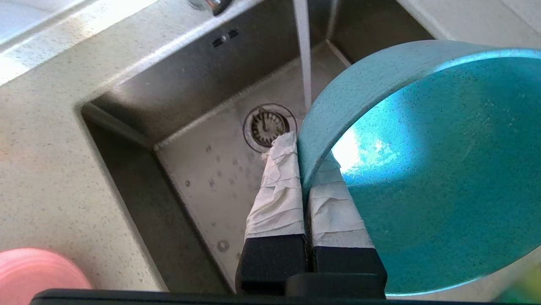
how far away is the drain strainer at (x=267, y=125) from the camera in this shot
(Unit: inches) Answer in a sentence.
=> By my estimate, the drain strainer at (x=267, y=125) is 22.9 inches from the camera.
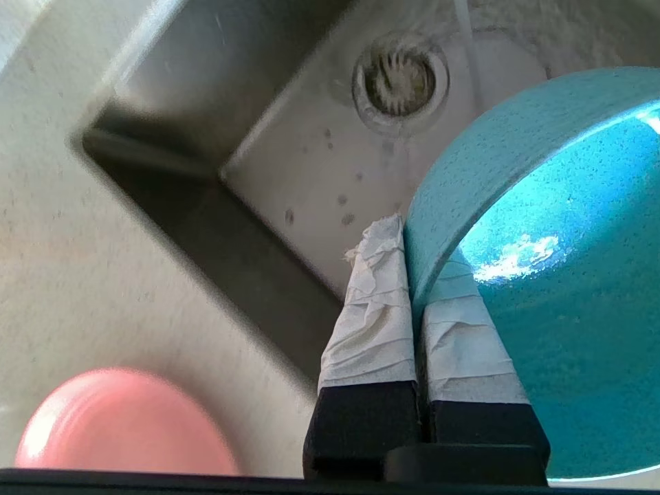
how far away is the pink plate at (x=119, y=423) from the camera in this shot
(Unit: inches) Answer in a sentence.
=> By my estimate, the pink plate at (x=119, y=423) is 14.1 inches from the camera.
